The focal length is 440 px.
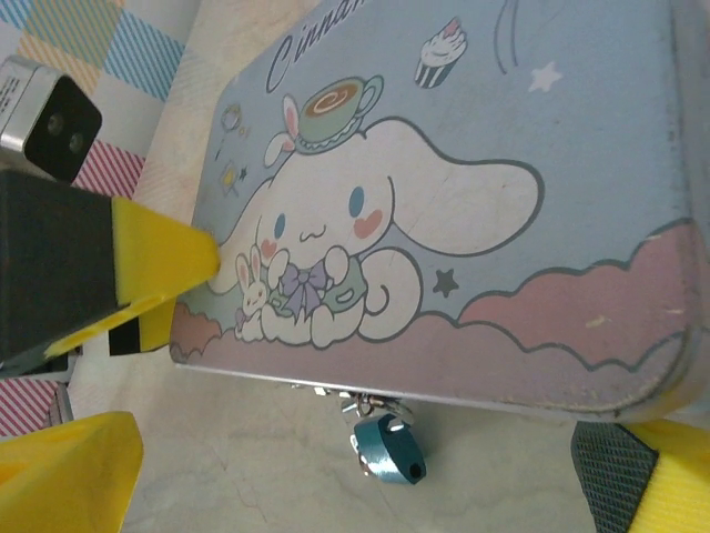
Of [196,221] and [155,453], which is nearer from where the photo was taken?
[196,221]

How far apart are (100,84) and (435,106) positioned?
63.3 centimetres

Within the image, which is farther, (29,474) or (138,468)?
(138,468)

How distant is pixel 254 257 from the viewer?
0.465 ft

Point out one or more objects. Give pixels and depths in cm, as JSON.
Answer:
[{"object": "pastel cartoon tin", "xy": [466, 167], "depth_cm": 8.6}, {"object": "tiny blue-teal padlock", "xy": [388, 450], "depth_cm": 15.2}]

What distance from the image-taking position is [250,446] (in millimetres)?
245

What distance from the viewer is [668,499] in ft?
0.222

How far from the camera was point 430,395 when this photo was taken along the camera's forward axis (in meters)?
0.080

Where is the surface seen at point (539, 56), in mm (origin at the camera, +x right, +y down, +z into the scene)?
(35, -39, 80)

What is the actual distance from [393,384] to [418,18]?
0.088 meters

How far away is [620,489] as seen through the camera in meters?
0.079

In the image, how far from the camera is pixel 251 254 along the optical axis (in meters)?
0.143

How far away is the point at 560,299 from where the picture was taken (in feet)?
0.220

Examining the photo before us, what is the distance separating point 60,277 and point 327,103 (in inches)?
3.70

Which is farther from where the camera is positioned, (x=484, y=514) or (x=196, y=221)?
(x=196, y=221)

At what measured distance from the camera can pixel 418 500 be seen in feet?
0.525

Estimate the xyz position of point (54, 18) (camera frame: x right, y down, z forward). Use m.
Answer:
(-0.365, -0.309, 0.535)
